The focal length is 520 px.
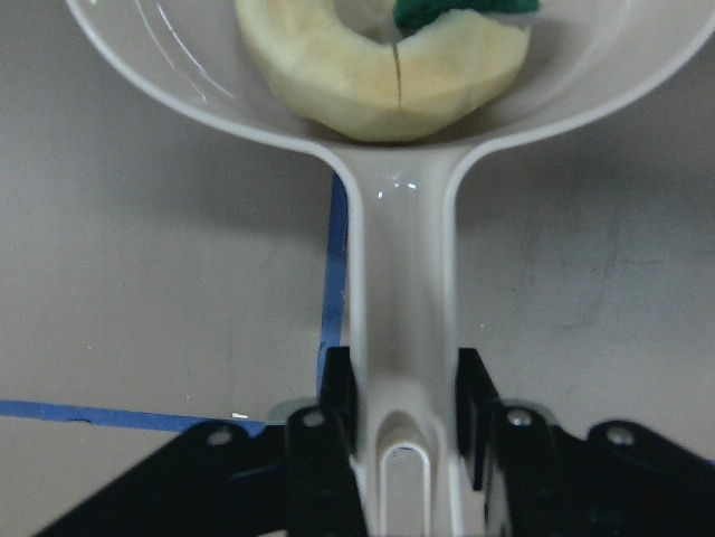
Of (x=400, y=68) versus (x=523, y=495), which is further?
(x=400, y=68)

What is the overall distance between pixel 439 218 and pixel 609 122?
0.132m

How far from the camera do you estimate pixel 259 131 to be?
0.522ft

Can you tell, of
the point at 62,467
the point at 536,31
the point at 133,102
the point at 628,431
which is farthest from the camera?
the point at 62,467

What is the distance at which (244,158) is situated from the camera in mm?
236

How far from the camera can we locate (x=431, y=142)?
0.609 ft

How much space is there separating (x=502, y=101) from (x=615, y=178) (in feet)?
0.270

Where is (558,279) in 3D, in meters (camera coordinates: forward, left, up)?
(0.248, -0.094, -0.006)

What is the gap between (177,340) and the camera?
252mm

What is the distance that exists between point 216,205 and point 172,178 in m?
0.023

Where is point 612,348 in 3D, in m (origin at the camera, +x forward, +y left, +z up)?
(0.254, -0.123, -0.040)

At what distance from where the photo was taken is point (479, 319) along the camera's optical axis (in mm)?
251

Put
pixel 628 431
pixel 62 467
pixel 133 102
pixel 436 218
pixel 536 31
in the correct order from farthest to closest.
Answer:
pixel 62 467, pixel 133 102, pixel 536 31, pixel 436 218, pixel 628 431

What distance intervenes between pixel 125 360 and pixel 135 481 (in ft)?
0.593

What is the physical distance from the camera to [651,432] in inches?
4.02

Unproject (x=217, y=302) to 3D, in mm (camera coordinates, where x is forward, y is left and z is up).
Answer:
(249, 70, -17)

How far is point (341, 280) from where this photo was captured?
247mm

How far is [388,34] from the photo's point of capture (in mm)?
197

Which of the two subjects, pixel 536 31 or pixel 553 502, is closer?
pixel 553 502

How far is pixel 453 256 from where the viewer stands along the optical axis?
153mm

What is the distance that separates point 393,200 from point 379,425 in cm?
6.8

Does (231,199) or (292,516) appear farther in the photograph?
(231,199)

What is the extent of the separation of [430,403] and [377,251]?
0.048m
